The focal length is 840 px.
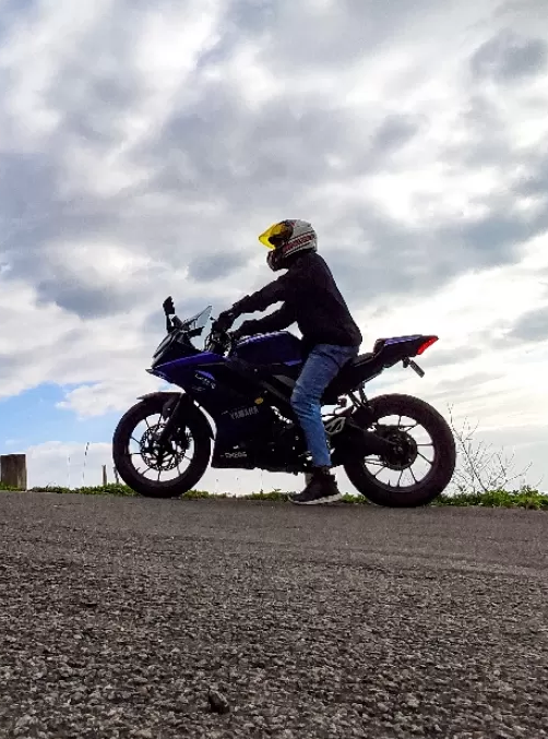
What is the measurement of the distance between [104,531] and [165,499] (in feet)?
9.77

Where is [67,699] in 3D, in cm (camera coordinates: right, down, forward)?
(-45, 70, 186)

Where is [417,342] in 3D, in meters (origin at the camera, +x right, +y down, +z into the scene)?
(1.19, -0.25, 7.36)

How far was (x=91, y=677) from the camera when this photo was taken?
6.60ft

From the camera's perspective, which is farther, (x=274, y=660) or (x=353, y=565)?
(x=353, y=565)

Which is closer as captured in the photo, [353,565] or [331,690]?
[331,690]

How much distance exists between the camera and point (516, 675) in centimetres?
234

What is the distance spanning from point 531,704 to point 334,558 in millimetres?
2132

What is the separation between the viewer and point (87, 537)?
4241mm

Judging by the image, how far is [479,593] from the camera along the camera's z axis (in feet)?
11.6

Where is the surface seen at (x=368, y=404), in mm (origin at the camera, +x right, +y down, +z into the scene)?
(780, 278, 7476)

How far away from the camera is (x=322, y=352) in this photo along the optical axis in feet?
23.7

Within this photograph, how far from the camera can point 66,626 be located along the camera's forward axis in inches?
96.1

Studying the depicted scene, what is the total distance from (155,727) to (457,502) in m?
7.02

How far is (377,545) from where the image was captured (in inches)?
192

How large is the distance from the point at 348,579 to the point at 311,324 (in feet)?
12.6

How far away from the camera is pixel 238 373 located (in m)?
7.48

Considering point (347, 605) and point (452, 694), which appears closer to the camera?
point (452, 694)

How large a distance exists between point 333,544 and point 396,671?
8.29 ft

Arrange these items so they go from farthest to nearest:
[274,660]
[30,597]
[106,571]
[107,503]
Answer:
[107,503] > [106,571] > [30,597] > [274,660]

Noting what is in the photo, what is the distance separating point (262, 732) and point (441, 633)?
110 cm

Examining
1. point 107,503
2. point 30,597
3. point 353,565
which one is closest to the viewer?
point 30,597

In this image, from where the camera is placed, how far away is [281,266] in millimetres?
7425
